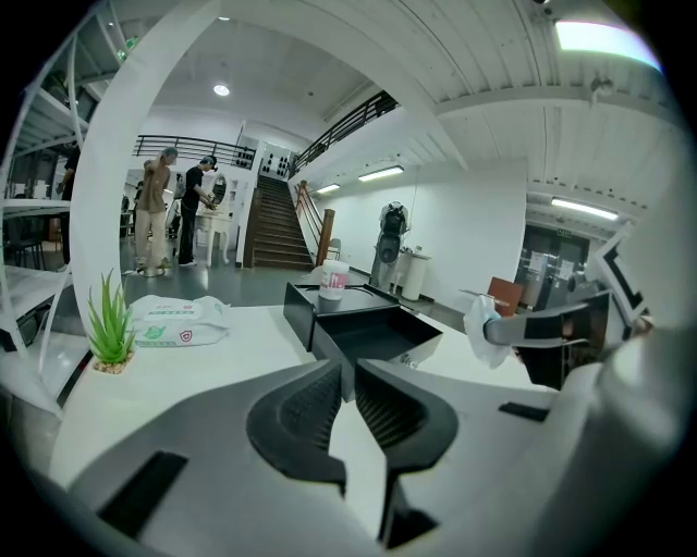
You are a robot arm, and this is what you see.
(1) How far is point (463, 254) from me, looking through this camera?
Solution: 232.2 cm
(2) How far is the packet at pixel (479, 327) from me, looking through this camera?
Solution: 14.4 cm
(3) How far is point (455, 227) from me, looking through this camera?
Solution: 240.0 cm
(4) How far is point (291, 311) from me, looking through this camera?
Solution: 33.2 cm
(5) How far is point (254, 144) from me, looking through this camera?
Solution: 386.3 cm
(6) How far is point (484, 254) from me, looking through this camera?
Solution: 207.5 cm
